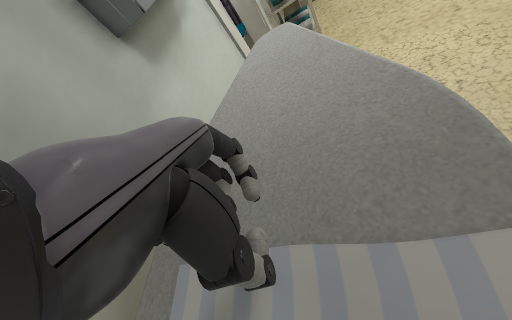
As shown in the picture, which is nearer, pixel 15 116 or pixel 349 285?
pixel 349 285

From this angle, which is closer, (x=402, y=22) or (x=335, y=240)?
(x=335, y=240)

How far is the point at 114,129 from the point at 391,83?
417mm

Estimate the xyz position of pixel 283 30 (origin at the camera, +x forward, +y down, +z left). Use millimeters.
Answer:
(423, -270, -57)

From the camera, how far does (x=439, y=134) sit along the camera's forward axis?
0.548 ft

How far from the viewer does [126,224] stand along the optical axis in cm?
5.0

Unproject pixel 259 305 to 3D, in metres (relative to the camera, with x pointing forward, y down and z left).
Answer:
(0.171, 0.123, -0.003)

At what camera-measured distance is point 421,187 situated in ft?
0.507

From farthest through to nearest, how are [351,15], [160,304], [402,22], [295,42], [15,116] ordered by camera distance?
1. [351,15]
2. [402,22]
3. [295,42]
4. [15,116]
5. [160,304]

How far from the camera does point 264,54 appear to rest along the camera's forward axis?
41.2 centimetres

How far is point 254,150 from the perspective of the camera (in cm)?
27.7

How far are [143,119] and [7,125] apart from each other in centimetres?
18.5

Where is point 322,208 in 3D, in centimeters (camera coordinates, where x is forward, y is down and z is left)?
(18.7, 4.5, -6.1)

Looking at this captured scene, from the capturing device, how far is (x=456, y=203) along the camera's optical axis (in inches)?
5.48

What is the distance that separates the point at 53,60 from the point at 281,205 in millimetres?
397

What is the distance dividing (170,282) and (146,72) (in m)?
0.426

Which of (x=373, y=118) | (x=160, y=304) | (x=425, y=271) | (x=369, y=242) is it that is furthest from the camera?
(x=160, y=304)

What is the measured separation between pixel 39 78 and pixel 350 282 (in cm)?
44.6

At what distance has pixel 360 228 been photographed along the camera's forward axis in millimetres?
162

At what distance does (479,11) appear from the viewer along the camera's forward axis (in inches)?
47.12

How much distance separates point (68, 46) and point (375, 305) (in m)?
0.513

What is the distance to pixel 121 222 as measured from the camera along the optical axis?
0.049 meters

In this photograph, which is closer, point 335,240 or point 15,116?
point 335,240
